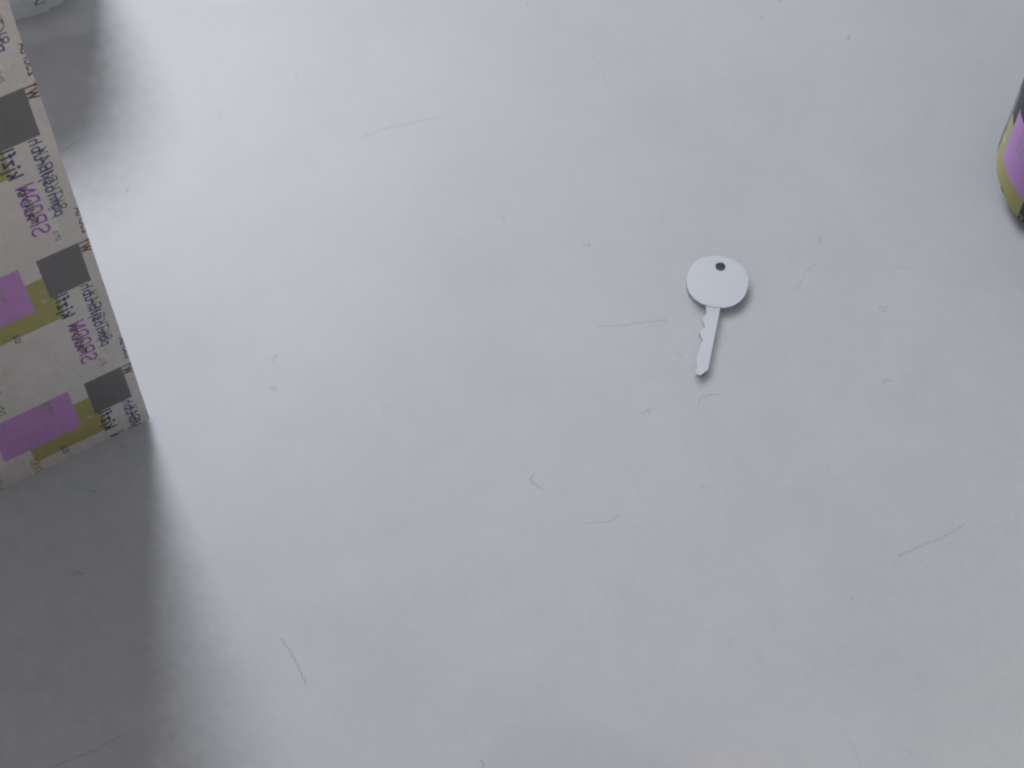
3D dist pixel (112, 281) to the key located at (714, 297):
0.232 metres.
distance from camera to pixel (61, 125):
0.760 metres.
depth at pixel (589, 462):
0.685 metres.
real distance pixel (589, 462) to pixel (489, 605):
0.067 metres.
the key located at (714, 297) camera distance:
0.717 metres.
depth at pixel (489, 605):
0.656 metres.
